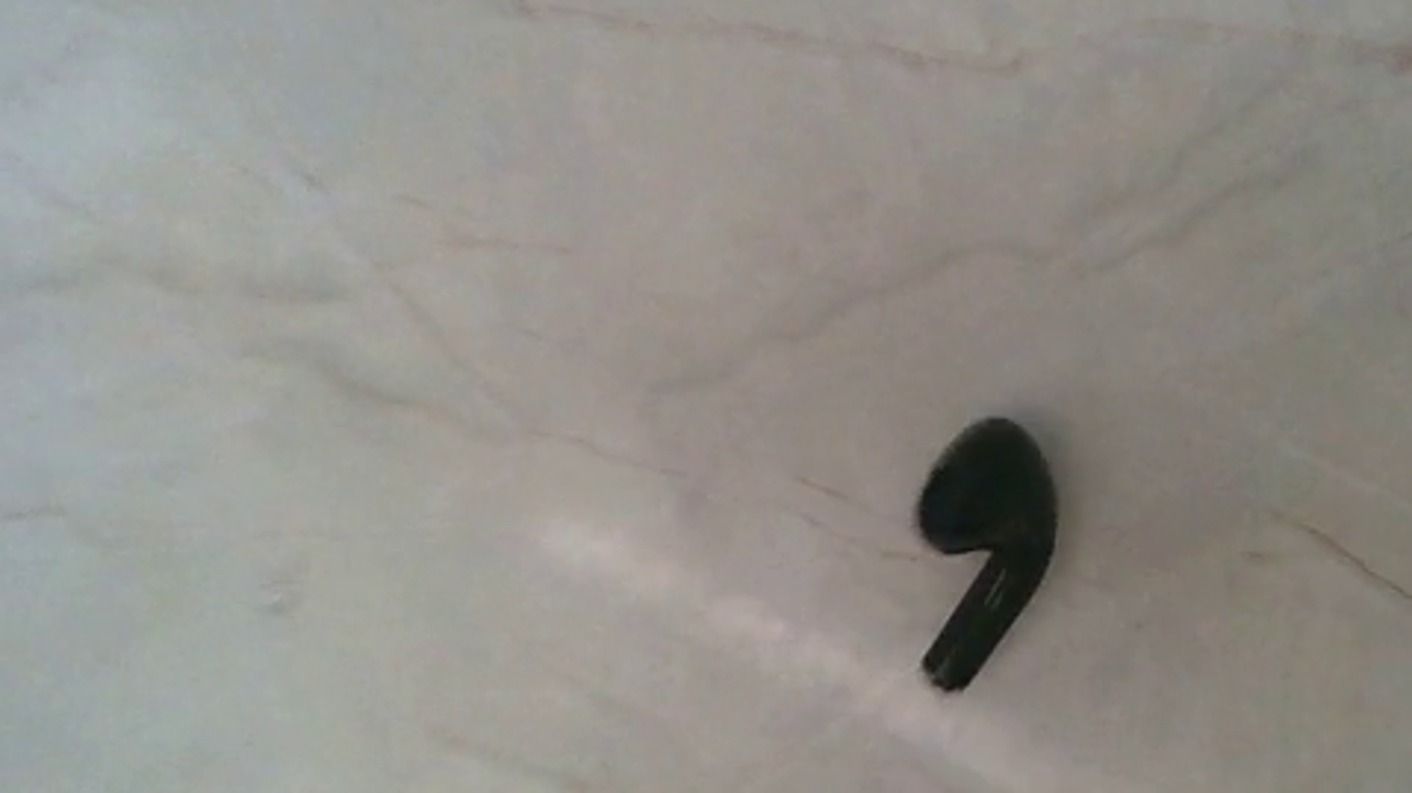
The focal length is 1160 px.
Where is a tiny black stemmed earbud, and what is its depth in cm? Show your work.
Position in the image: (988, 543)
Edge pixels: (941, 554), (1053, 554)
Apparent size = 1053 - 941 = 112 px
Actual size ≈ 1.3 cm
Distance = focal length * actual size / apparent size = 1160 * 1.3 / 112 = 13.5 cm
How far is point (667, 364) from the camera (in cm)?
14.0
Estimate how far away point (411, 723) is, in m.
0.17
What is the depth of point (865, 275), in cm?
12.9
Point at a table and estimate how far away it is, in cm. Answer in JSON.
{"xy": [352, 234], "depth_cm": 15.3}
